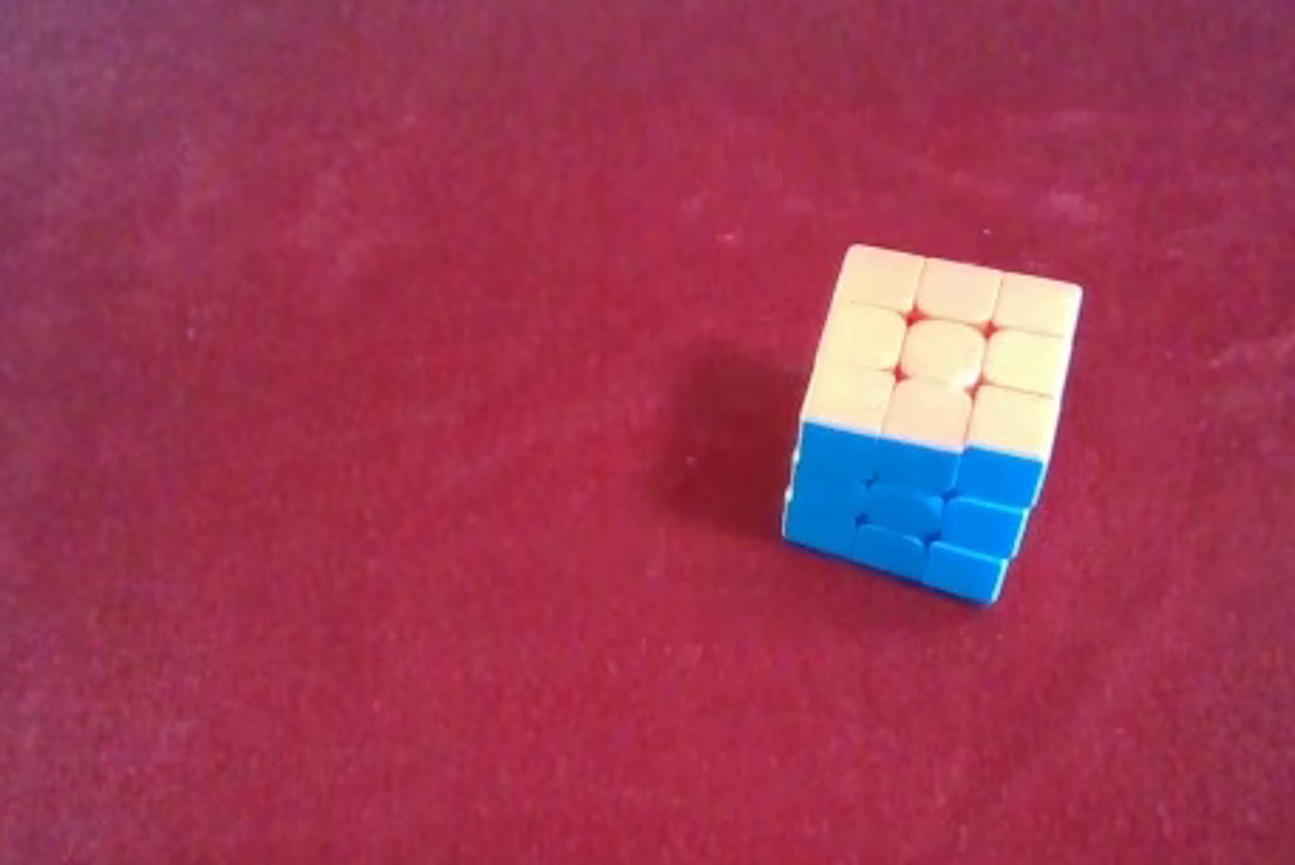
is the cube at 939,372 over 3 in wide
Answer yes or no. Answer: no
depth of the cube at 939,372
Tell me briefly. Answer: From where the picture was taken, the cube at 939,372 is about 15.7 in away.
